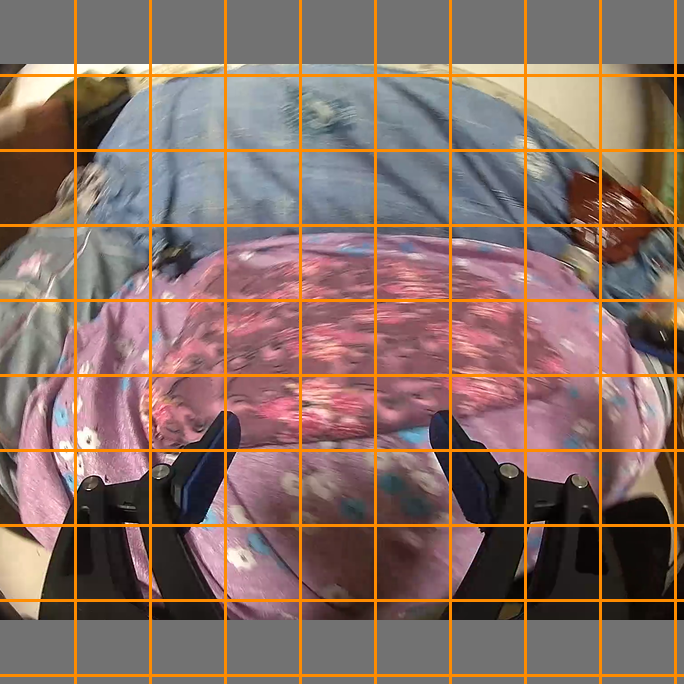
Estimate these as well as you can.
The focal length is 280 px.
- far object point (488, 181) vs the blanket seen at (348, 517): point (488, 181)
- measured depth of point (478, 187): 46.0 cm
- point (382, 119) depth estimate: 39.6 cm
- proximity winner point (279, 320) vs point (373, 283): point (279, 320)
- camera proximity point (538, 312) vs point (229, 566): point (229, 566)
